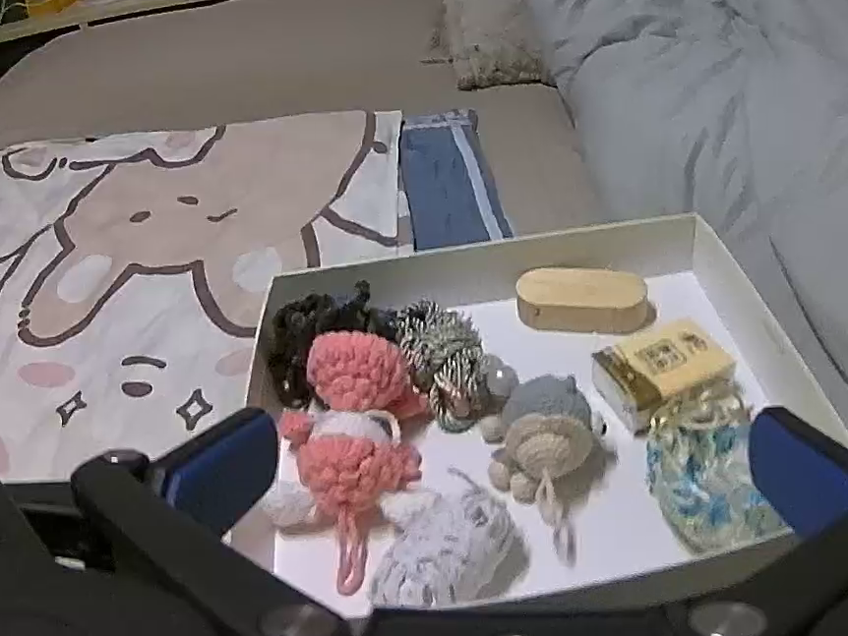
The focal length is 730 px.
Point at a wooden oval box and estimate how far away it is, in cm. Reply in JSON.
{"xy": [582, 301], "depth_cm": 49.5}
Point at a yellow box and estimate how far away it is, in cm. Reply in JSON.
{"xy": [665, 366], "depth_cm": 42.9}
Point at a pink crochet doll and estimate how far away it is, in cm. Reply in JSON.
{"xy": [356, 427], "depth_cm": 37.8}
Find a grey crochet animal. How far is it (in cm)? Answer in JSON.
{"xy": [552, 427], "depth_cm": 37.2}
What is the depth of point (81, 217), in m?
0.639
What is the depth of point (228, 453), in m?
0.109
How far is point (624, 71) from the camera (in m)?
0.693
